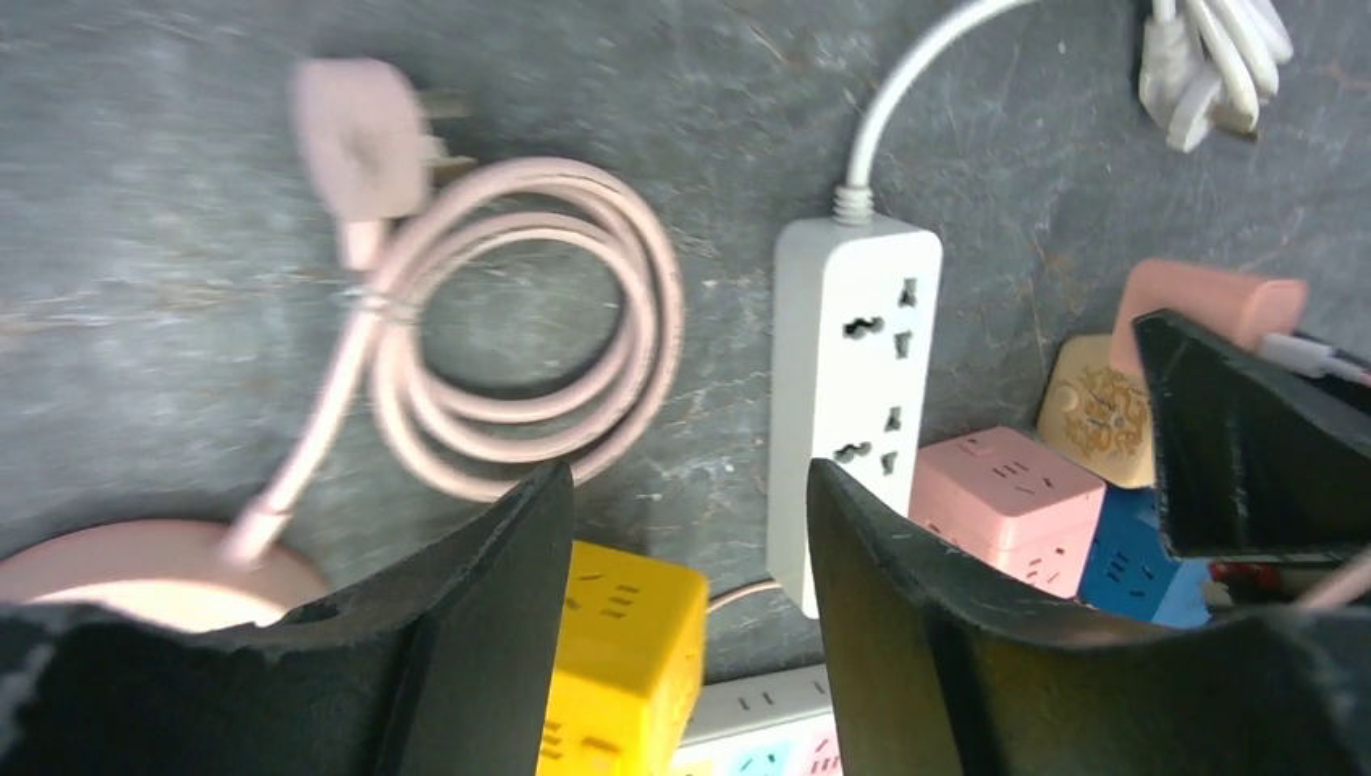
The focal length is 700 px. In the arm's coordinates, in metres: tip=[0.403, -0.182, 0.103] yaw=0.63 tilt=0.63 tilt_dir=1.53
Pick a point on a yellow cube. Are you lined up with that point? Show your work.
Yellow cube: at (631, 639)
Where the gripper would land if lowered straight down: (569, 343)
Error right in the picture ≈ -0.002 m
Error up in the picture ≈ -0.076 m
Picture right, in the arm's axes = (cos(yaw), sin(yaw)) = (cos(0.63), sin(0.63)) = (0.808, 0.589)
Picture up, in the arm's axes = (-sin(yaw), cos(yaw)) = (-0.589, 0.808)
Move = error right * picture right + error up * picture up = -0.002 * (0.808, 0.589) + (-0.076) * (-0.589, 0.808) = (0.043, -0.063) m
Goal = tip + move = (0.403, -0.182) + (0.043, -0.063) = (0.446, -0.245) m
Length of the move = sqrt(0.043^2 + (-0.063)^2) = 0.076 m
Lined up (within 0.02 m)? 0.076 >= 0.02, so no
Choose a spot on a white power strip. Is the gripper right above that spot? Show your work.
White power strip: at (859, 274)
Where the gripper would land if lowered straight down: (569, 343)
Error right in the picture ≈ 0.089 m
Error up in the picture ≈ 0.020 m
Picture right, in the arm's axes = (cos(yaw), sin(yaw)) = (cos(0.63), sin(0.63)) = (0.808, 0.589)
Picture up, in the arm's axes = (-sin(yaw), cos(yaw)) = (-0.589, 0.808)
Move = error right * picture right + error up * picture up = 0.089 * (0.808, 0.589) + 0.020 * (-0.589, 0.808) = (0.060, 0.069) m
Goal = tip + move = (0.403, -0.182) + (0.060, 0.069) = (0.463, -0.113) m
Length of the move = sqrt(0.060^2 + 0.069^2) = 0.091 m
Lined up (within 0.02 m)? 0.091 >= 0.02, so no
